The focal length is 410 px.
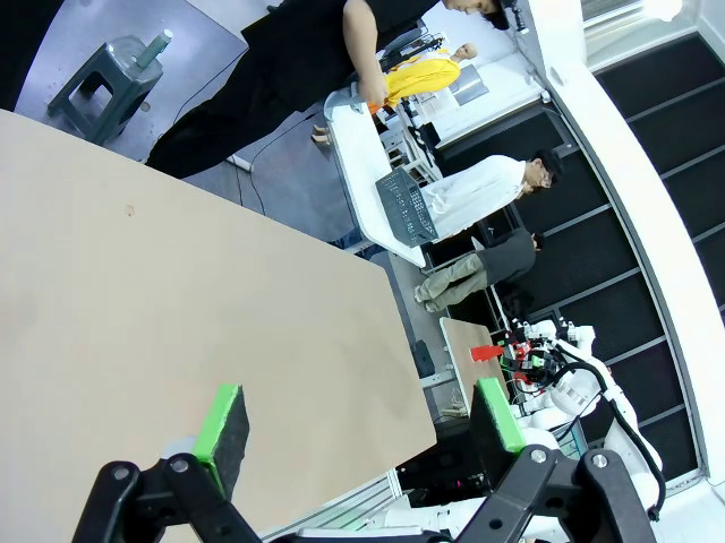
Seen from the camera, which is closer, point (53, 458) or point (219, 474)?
point (219, 474)

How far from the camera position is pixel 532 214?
385.2 centimetres

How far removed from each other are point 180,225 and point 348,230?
279.7 centimetres

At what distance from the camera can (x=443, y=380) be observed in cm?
216.9

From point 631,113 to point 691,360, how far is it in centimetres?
250.9

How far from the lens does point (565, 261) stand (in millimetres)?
3648

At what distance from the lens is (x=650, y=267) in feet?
10.333

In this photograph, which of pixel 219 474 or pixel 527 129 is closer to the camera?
pixel 219 474

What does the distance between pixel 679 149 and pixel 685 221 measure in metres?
0.750

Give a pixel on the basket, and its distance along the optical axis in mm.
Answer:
(407,207), 1669 mm

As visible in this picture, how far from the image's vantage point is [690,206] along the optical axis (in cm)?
300.3

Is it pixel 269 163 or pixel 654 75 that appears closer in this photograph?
pixel 269 163

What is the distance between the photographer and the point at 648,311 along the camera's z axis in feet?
10.416

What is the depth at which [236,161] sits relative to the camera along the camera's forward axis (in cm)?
236.5

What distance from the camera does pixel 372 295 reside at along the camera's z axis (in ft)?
3.867

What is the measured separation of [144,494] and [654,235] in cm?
415.8

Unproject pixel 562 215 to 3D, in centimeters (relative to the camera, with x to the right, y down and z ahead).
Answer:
(198.8, -61.5, 370.3)

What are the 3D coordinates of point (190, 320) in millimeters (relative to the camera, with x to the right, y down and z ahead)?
(-253, 64, 574)
